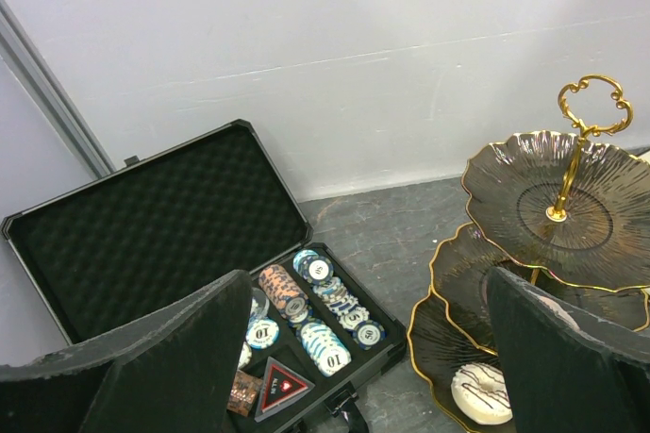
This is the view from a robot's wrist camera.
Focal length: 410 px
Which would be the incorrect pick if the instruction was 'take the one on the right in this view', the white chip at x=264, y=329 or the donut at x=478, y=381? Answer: the white chip
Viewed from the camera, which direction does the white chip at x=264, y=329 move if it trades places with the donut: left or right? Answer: right
